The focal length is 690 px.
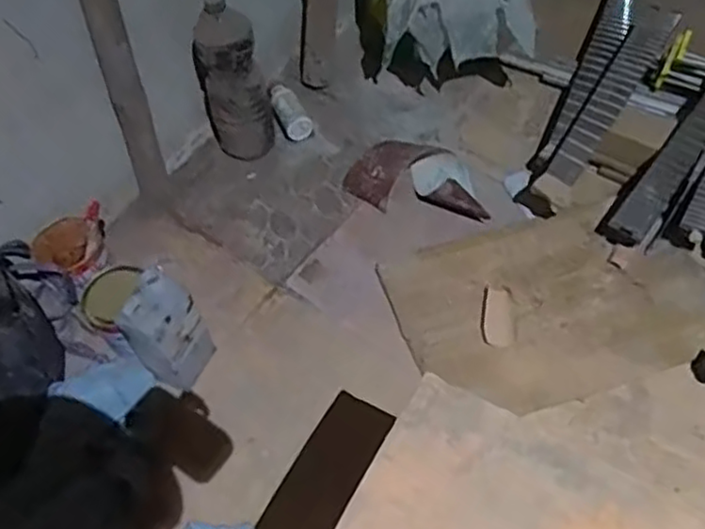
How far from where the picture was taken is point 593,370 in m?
1.00

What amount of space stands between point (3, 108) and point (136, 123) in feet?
0.72

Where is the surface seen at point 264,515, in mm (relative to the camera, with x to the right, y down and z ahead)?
(-120, 340, 930)

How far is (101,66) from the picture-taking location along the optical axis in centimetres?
103.8

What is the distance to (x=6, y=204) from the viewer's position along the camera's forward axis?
1.08 m

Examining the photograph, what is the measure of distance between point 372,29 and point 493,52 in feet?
0.88

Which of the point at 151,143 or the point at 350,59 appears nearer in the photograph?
the point at 151,143

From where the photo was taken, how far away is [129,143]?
3.847 ft

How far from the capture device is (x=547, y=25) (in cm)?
155.9

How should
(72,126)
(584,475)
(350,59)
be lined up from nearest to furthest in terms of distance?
(584,475) < (72,126) < (350,59)

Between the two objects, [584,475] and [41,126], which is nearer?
[584,475]

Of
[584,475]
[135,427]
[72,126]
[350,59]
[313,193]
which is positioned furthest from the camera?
[350,59]

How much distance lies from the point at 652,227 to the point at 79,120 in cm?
92.6

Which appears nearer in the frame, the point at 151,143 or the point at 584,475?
the point at 584,475

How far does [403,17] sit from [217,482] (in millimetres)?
795

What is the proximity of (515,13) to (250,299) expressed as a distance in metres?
0.66

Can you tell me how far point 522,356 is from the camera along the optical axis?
3.338ft

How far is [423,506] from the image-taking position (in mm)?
524

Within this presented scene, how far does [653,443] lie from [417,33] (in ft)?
2.44

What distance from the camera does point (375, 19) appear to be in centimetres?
133.7

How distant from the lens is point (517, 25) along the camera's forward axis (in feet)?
3.90

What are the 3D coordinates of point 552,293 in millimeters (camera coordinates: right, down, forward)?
(313, 45, 1077)

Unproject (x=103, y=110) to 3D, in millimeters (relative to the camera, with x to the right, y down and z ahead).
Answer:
(-400, -247, 1101)
